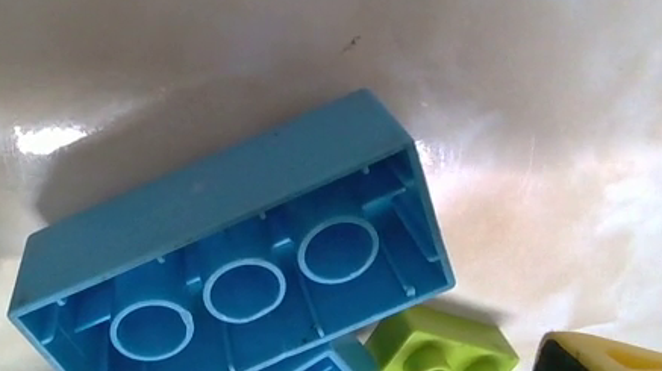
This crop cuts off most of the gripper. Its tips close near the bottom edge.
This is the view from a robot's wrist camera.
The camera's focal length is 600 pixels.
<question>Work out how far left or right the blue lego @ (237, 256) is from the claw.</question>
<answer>Laterally, the blue lego @ (237, 256) lies away from the gripper tips by 0.4 cm to the left.</answer>
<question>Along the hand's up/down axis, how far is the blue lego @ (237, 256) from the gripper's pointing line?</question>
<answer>In the gripper frame, the vertical correction needed to align with the blue lego @ (237, 256) is 1.6 cm up.</answer>
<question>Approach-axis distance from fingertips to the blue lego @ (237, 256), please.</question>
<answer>For the fingertips to be even with the blue lego @ (237, 256), the arm must advance 0.5 cm.</answer>
